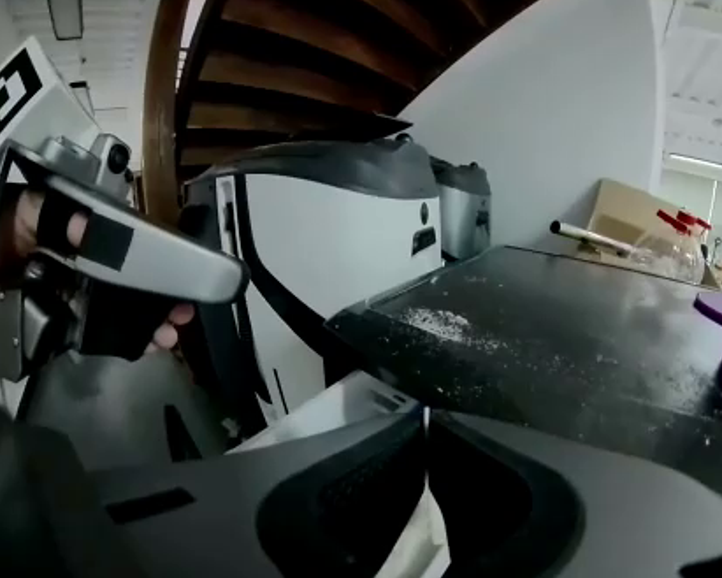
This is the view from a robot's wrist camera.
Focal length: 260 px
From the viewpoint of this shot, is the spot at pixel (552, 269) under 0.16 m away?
no
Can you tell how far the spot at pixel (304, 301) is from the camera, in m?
0.511 m
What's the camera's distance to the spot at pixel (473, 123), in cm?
127.5 cm
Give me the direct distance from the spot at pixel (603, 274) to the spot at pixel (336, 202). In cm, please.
50.4 cm
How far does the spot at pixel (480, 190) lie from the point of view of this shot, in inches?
42.0 in
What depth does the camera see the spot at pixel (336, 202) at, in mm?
452 mm
